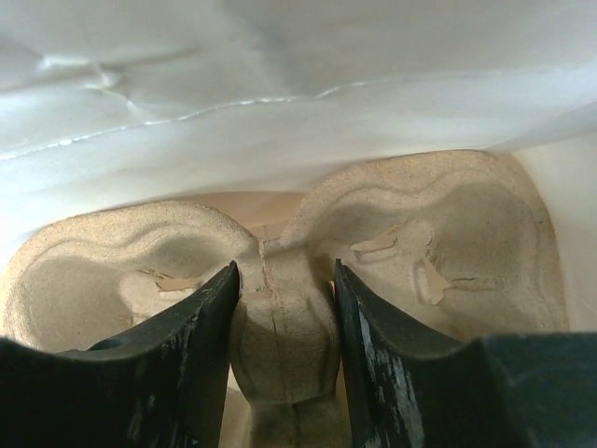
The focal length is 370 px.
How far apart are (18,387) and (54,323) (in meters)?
0.14

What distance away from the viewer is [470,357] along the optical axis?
3.8 centimetres

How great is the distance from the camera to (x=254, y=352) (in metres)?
0.12

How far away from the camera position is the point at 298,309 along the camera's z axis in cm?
11.8

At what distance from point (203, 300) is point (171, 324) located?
18 mm

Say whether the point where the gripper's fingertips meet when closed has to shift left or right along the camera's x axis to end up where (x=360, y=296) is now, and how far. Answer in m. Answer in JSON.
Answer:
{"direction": "right", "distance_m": 0.023}

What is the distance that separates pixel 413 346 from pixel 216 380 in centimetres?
6.7

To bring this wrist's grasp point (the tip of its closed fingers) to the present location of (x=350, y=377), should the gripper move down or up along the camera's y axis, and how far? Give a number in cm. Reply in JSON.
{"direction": "down", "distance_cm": 2.7}

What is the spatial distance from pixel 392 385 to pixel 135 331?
5.9cm

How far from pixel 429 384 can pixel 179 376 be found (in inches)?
2.14

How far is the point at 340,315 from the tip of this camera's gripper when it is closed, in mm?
30

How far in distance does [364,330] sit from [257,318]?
42mm

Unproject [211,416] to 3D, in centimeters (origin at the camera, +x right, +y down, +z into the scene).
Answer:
(-2.5, 5.4, 10.3)

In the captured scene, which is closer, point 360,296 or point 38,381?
point 38,381

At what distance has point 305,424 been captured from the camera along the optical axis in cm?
12.2

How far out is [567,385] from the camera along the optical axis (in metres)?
0.03

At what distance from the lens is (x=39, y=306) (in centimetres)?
14.7

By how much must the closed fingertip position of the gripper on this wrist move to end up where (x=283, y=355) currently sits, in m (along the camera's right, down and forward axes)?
(0.000, 0.022, -0.032)

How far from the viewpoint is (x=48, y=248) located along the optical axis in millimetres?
146

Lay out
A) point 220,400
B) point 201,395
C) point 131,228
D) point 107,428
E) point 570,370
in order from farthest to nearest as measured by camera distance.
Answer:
1. point 131,228
2. point 220,400
3. point 201,395
4. point 107,428
5. point 570,370

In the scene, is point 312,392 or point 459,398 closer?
point 459,398

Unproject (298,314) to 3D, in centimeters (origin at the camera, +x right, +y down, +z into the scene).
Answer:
(-0.1, 2.8, 11.8)

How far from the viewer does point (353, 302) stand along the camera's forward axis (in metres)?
0.10

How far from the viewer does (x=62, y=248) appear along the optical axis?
146 mm

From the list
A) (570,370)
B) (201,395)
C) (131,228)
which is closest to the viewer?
(570,370)

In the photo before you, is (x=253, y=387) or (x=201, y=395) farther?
(x=253, y=387)

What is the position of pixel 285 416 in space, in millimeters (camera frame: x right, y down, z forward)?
(-5, 63, 120)
